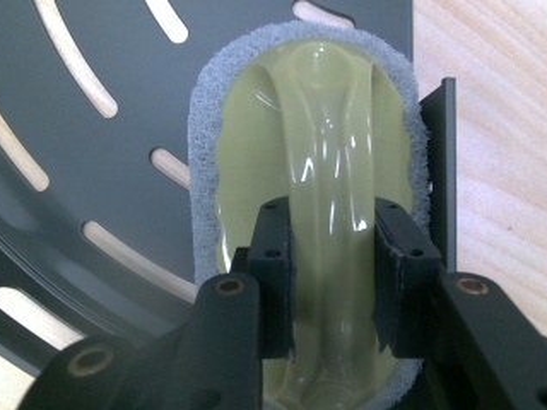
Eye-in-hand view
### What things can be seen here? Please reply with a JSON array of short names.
["green-handled sponge scrubber", "dark grey slotted rack", "black gripper fingers", "pale wood-grain surface"]

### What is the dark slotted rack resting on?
The rack is on a pale surface with a wood grain.

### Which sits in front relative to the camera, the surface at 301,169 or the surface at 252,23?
surface at 301,169

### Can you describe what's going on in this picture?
A black two-fingered gripper has its fingers on either side of the handle of a glossy olive-green scrubber with a grey-blue sponge pad. The scrubber sits over a dark grey rack with slots cut through it. Pale wood-grain surface shows beside the rack and through its slots.

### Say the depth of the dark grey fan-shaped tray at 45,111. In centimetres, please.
15.1

